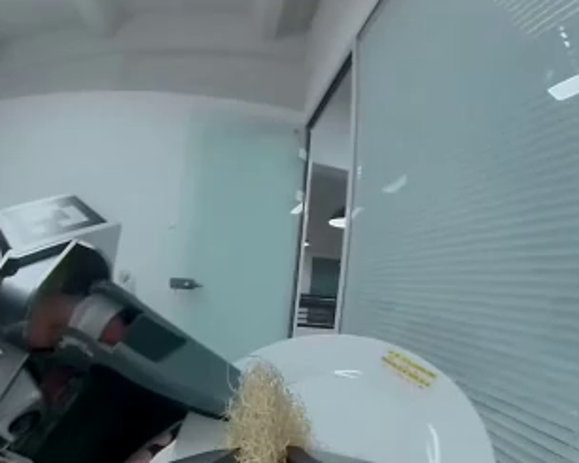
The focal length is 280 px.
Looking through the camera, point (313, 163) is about 2.33 m away.
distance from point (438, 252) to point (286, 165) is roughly 1.69 m
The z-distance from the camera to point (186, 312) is 1.87 m.
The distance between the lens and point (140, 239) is 1.89 m.
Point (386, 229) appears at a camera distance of 0.96 m.
